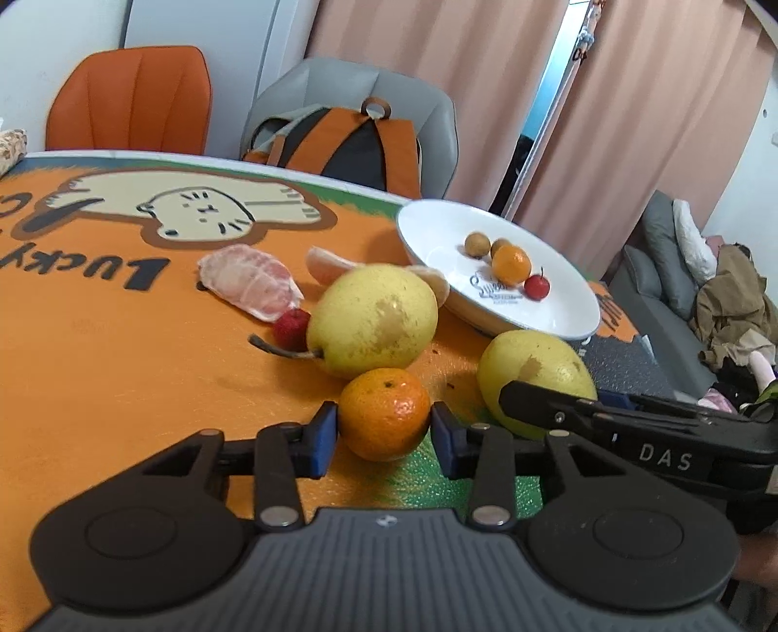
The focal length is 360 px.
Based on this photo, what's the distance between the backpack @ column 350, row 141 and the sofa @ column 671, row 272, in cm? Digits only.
177.1
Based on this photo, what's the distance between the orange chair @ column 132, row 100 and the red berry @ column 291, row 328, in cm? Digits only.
96.7
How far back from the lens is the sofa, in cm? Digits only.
145.3
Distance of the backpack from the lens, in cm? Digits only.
63.6
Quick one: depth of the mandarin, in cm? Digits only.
13.2
